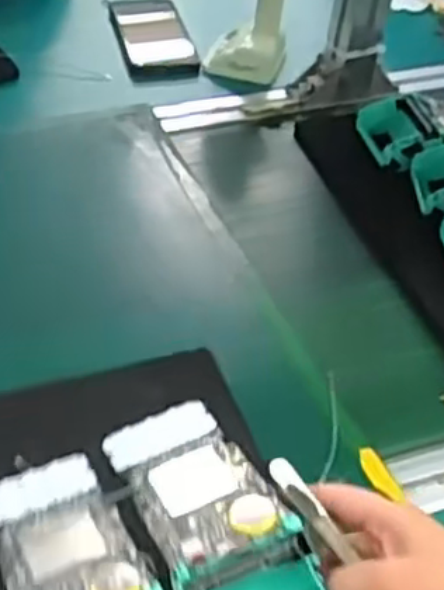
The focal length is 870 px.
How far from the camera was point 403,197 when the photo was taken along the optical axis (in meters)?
0.79

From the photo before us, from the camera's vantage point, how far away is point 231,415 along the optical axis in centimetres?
54.9

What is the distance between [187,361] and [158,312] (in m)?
0.10

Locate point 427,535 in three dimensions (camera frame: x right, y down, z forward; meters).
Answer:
(0.101, 0.119, 0.440)

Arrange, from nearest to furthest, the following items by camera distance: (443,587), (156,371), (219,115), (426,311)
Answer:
(443,587), (156,371), (426,311), (219,115)

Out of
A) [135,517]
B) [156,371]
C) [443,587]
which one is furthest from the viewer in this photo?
[156,371]

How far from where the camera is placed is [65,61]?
940 mm

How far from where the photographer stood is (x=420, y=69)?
3.701ft

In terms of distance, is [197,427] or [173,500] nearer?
[173,500]

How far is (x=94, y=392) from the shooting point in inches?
22.62

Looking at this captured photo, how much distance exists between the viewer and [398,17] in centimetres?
113.8

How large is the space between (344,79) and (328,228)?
0.19 meters

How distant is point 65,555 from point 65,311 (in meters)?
0.29

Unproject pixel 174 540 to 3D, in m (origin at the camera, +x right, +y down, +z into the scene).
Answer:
(-0.024, 0.126, 0.448)

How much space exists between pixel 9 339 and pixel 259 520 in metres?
0.31

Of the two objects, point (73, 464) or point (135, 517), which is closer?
point (135, 517)

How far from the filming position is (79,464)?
0.52m

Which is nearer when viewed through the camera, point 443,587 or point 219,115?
point 443,587

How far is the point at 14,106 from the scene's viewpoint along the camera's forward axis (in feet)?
2.86

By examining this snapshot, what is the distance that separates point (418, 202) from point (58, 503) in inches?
17.23

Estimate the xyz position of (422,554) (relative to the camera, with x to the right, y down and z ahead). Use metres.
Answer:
(0.095, 0.124, 0.427)

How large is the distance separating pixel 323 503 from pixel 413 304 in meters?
0.27

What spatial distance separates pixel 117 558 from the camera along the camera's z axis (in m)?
0.44
